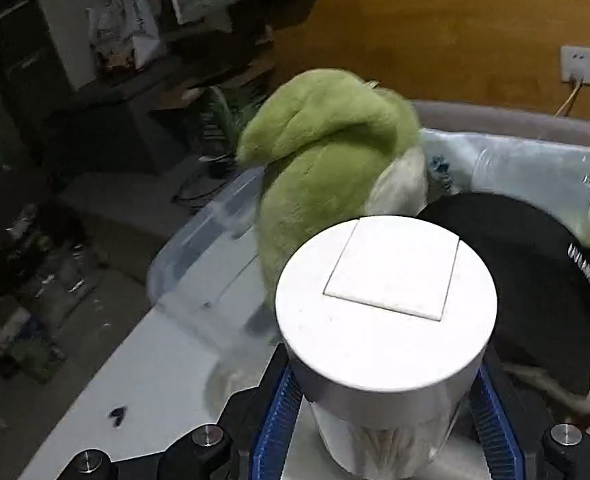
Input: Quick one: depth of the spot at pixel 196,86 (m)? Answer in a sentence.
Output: The spot at pixel 196,86 has a depth from the camera of 1.289 m.
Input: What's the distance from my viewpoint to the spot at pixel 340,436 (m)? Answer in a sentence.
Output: Relative to the camera, the spot at pixel 340,436 sits at a depth of 0.100 m.
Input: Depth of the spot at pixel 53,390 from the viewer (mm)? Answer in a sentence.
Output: Measured from the camera, the spot at pixel 53,390 is 1621 mm away.
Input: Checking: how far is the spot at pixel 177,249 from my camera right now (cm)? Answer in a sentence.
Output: In camera coordinates, the spot at pixel 177,249 has a depth of 29.1 cm.
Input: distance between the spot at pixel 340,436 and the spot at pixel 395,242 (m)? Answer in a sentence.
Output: The direct distance between the spot at pixel 340,436 and the spot at pixel 395,242 works out to 0.052 m.
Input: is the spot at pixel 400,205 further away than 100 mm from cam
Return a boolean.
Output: true
